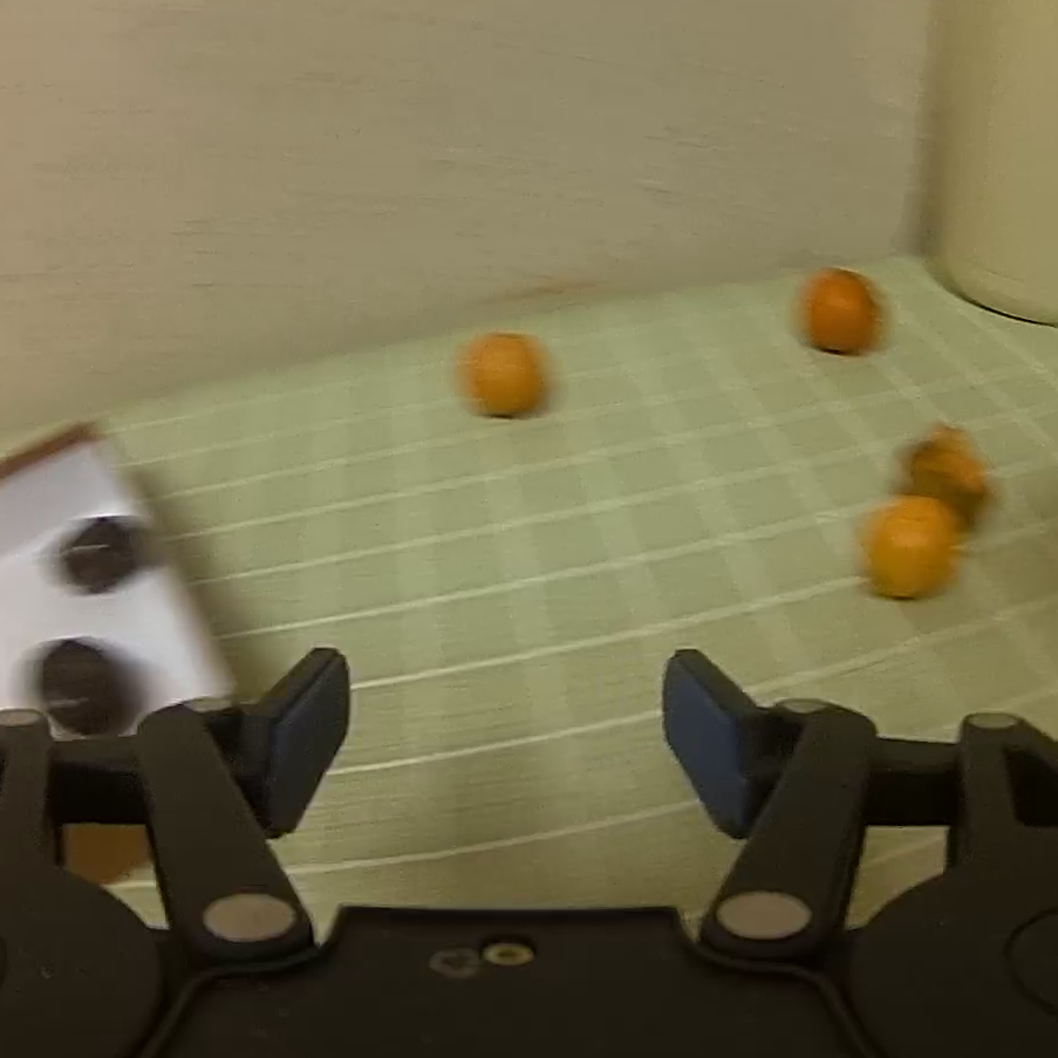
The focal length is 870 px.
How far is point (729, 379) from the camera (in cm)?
40.0
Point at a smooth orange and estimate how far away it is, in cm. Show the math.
Position in the image: (502, 367)
Edge pixels: (459, 374), (545, 374)
Size in pixels = 545 - 459 = 86 px
Real size ≈ 3.8 cm
Depth = focal length · real size / size in pixels = 870 · 3.8 / 86 = 38.4 cm
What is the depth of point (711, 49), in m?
0.434
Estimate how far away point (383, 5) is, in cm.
40.5
